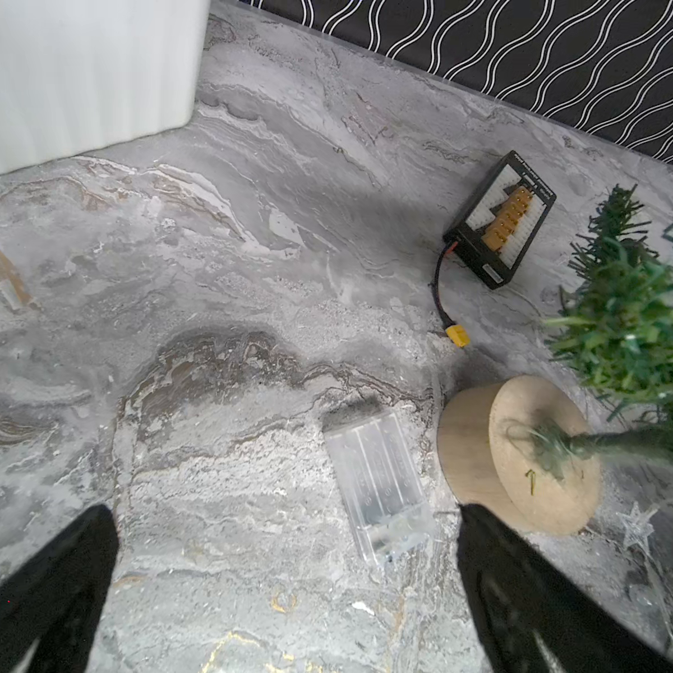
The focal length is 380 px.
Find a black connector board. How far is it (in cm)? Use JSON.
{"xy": [493, 264], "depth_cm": 33.7}
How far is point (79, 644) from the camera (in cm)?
8.2
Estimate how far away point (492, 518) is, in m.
0.08
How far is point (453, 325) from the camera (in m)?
0.32
